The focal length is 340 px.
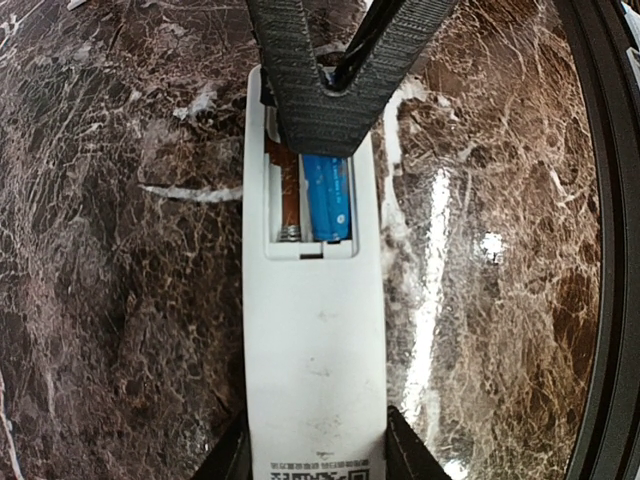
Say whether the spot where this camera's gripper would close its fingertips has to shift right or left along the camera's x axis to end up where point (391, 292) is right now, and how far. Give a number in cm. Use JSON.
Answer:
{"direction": "right", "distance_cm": 2.2}

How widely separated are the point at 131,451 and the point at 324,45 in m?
0.168

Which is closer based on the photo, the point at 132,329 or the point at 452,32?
the point at 132,329

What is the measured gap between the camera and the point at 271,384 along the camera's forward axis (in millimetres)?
78

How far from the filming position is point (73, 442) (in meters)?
0.091

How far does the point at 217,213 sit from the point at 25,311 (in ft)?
0.296

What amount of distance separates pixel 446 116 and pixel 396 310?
0.242ft

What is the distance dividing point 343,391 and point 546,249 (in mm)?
91

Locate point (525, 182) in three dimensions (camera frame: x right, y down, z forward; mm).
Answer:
(81, -22, 112)

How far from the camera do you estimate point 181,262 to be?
105 millimetres

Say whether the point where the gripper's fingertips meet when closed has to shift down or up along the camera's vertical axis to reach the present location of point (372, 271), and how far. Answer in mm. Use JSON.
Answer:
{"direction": "up", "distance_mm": 47}

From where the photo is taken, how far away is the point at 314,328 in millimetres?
81

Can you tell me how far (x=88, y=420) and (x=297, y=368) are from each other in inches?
3.35

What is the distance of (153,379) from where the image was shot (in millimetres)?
98

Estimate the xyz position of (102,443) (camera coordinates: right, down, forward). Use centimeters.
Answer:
(-7.5, 7.2, 9.2)

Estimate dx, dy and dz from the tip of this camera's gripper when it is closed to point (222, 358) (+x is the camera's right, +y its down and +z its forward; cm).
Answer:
(-3.0, -1.8, 0.7)

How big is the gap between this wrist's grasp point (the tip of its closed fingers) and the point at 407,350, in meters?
0.035

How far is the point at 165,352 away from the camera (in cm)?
9.9

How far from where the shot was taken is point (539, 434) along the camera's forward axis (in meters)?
0.094

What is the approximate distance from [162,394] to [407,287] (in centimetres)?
8.6

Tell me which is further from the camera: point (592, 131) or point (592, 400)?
point (592, 131)

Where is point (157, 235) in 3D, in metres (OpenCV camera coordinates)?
(-0.051, -0.002, 0.107)

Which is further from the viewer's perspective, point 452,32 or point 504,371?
point 452,32

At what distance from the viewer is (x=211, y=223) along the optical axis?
0.353ft

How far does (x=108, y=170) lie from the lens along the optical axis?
11.1cm
